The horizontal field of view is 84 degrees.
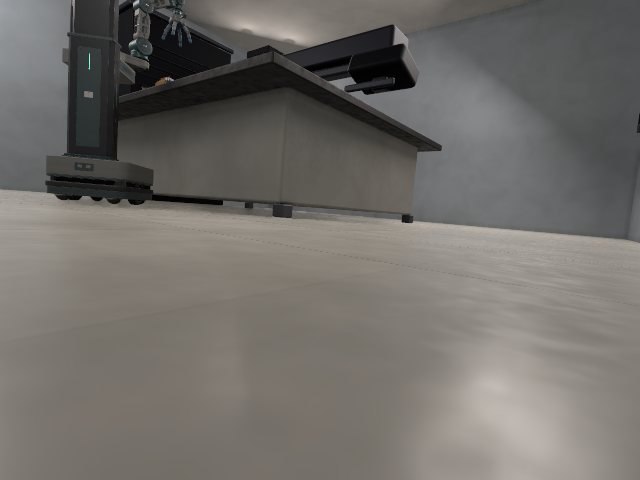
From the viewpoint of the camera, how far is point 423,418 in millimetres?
119

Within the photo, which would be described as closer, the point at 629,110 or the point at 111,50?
the point at 111,50

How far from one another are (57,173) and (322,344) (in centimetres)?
237.8

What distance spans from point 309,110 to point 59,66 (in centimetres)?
433.1

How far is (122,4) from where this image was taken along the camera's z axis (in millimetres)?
4566

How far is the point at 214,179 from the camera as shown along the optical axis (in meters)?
2.458

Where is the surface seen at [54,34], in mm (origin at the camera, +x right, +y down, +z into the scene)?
(-3380, -2616, 4502)

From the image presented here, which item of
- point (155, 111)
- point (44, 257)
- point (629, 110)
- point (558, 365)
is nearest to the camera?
point (558, 365)

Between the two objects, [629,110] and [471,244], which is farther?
[629,110]

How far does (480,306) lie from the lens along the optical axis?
28.3cm

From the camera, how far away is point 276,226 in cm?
115.5

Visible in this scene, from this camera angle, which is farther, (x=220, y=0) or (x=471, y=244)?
(x=220, y=0)

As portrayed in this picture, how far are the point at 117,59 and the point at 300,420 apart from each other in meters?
2.519

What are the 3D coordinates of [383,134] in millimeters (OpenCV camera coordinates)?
(528, -877, 2940)

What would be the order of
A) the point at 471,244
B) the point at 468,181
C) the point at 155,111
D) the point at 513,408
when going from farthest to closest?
the point at 468,181
the point at 155,111
the point at 471,244
the point at 513,408

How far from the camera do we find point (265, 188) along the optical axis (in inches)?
84.56

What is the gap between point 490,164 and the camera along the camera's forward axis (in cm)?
500.2

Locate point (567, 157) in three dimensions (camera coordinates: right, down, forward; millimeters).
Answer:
(3116, -1039, 4454)

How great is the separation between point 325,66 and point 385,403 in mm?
4215

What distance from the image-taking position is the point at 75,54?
6.475 ft

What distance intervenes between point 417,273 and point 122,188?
2087 millimetres

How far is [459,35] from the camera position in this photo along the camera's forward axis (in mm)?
5226

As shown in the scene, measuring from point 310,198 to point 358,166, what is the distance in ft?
2.007
